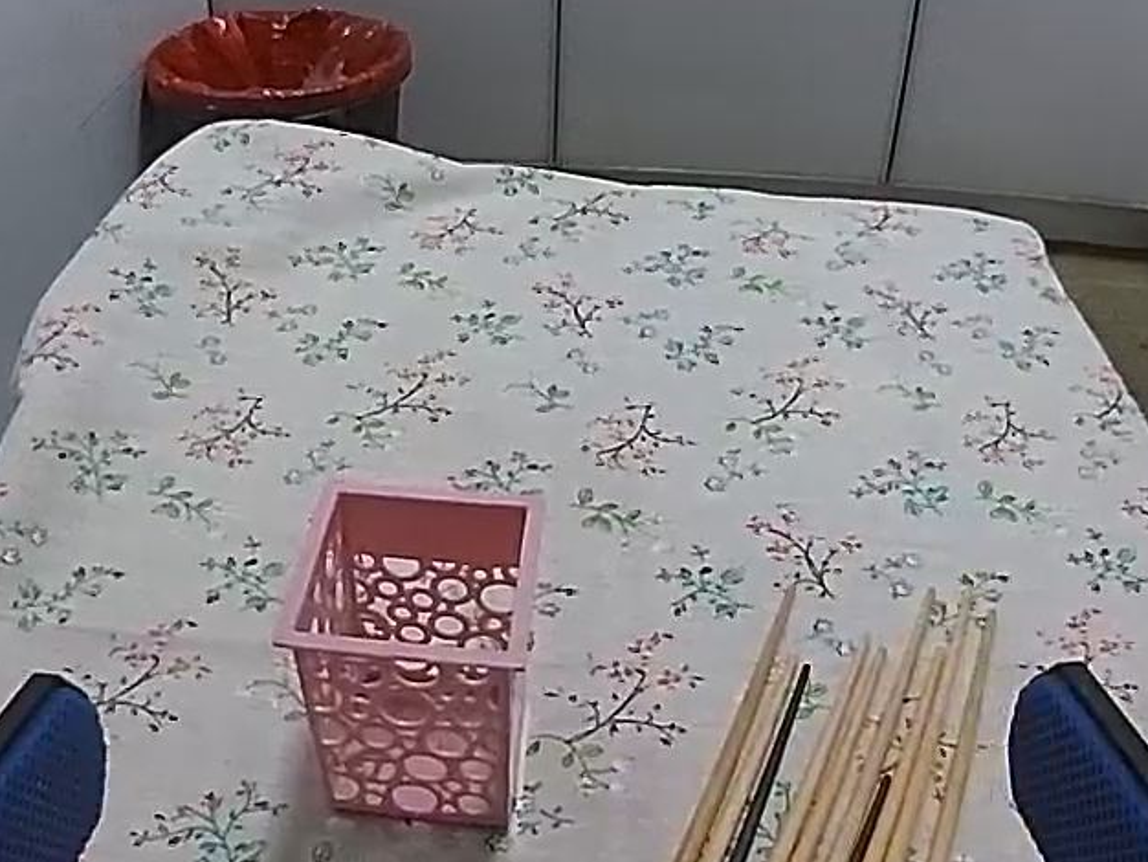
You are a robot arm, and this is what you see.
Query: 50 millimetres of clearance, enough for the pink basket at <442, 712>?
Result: no
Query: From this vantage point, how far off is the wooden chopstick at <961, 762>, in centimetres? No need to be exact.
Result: 41 centimetres
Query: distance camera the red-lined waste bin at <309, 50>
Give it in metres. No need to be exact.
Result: 1.13 metres
